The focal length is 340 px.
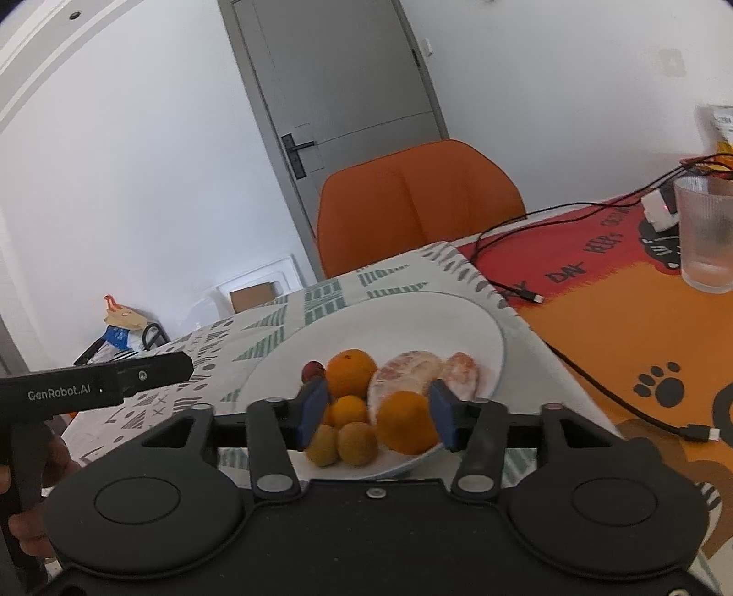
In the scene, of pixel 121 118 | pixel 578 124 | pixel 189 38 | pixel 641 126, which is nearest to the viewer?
pixel 641 126

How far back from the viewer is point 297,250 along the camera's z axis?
1.736 metres

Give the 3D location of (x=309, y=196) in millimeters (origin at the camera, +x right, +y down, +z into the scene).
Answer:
(-336, -533, 1634)

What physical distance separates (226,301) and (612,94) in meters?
1.850

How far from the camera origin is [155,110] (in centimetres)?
131.9

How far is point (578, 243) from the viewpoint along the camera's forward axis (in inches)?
15.72

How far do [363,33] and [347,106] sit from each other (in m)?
0.432

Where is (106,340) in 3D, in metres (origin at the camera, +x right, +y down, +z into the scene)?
(-1.588, 0.221, 1.531)

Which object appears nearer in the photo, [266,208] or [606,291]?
[606,291]

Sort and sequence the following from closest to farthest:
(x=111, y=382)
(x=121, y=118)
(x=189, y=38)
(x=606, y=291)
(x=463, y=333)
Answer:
1. (x=111, y=382)
2. (x=463, y=333)
3. (x=606, y=291)
4. (x=189, y=38)
5. (x=121, y=118)

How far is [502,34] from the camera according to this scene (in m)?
0.763

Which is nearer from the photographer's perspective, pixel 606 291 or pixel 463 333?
pixel 463 333

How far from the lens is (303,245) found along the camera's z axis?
67.78 inches

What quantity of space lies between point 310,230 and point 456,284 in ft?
4.696

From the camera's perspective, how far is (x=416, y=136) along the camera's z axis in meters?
1.584

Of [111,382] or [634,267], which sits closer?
[111,382]

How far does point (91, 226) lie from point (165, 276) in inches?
24.58

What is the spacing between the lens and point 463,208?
0.765m

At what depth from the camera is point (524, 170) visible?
106.7 centimetres

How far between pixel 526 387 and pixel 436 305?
0.110 meters

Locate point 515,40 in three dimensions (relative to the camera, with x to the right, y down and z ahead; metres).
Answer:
(0.408, -0.775, 0.724)

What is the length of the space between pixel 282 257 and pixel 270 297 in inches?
8.73

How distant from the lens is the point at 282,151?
1527mm
